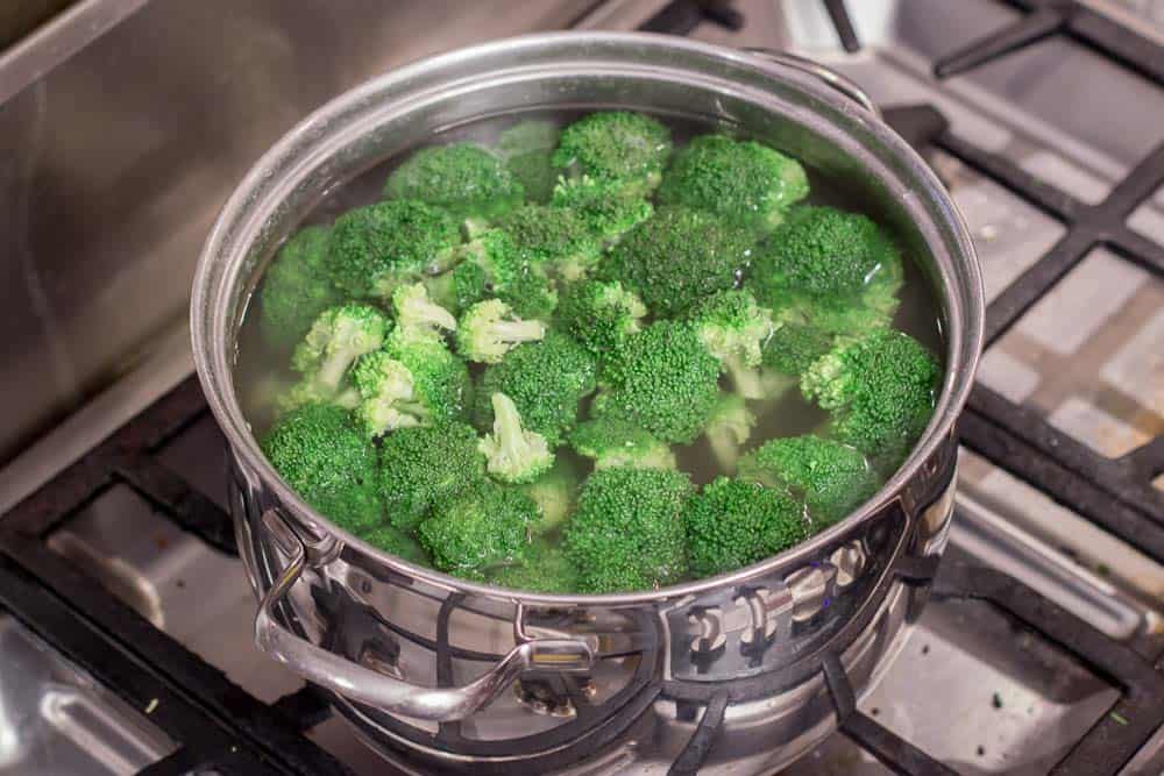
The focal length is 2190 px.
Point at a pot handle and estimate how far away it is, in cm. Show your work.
Pixel: (385, 684)
Edge pixels: (255, 617), (588, 668)
Size in the image = sqrt((588 - 255)**2 + (668 - 617)**2) = 337 px
Real size ~ 10.0 cm
Depth = focal length * real size / size in the image = 2190 * 10.0 / 337 = 65.0 cm
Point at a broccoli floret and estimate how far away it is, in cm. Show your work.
Pixel: (735, 180)
Edge pixels: (666, 172), (807, 191)
Size in the image = sqrt((807 - 666)**2 + (191 - 172)**2) = 142 px
Real size ~ 5.1 cm
Depth = focal length * real size / size in the image = 2190 * 5.1 / 142 = 78.7 cm
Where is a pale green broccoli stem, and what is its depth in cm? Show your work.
Pixel: (513, 446)
Edge pixels: (492, 394), (530, 481)
Size in the image = sqrt((530 - 492)**2 + (481 - 394)**2) = 95 px
Real size ~ 3.1 cm
Depth = focal length * real size / size in the image = 2190 * 3.1 / 95 = 71.5 cm
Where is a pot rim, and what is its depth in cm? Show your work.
Pixel: (283, 148)
Edge pixels: (196, 305), (981, 328)
Size in the image = sqrt((981 - 196)**2 + (328 - 305)**2) = 785 px
Real size ~ 25.1 cm
Depth = focal length * real size / size in the image = 2190 * 25.1 / 785 = 70.0 cm
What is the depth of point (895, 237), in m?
0.779
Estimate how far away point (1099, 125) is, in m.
0.992
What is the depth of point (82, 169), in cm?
84.3
